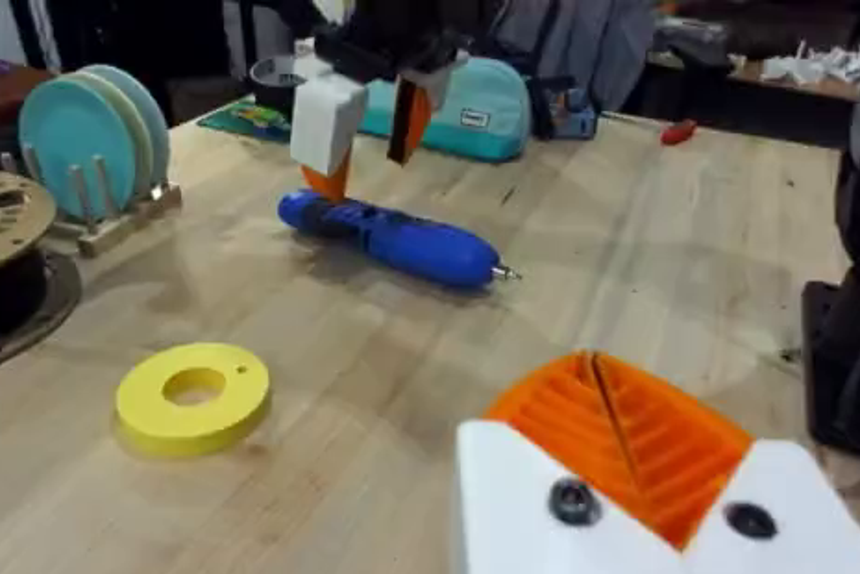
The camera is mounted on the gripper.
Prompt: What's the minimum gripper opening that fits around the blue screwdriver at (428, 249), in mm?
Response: I'd say 41 mm.

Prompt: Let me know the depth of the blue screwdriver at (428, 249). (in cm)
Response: Its depth is about 51.8 cm.

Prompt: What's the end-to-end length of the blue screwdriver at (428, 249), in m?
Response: 0.217 m or so.

